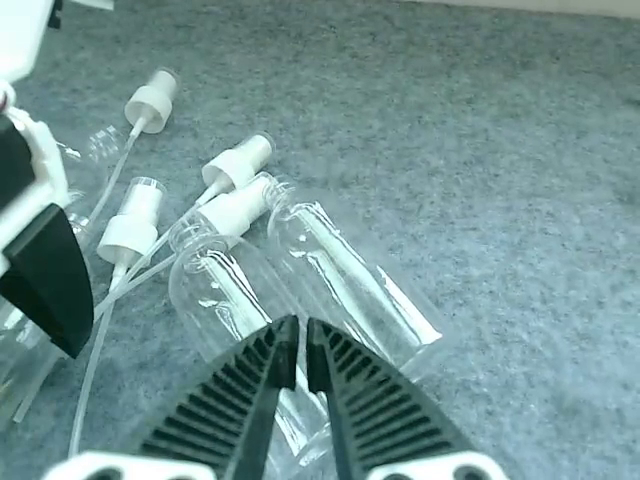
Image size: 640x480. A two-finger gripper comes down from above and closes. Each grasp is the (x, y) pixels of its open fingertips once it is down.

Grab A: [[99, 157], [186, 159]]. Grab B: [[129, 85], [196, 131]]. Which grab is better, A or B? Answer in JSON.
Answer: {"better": "B", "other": "misses"}

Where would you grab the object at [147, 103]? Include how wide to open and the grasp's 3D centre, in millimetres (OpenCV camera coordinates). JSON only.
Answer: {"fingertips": [[120, 106], [199, 110]], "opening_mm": 47, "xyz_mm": [-105, -81, 277]}

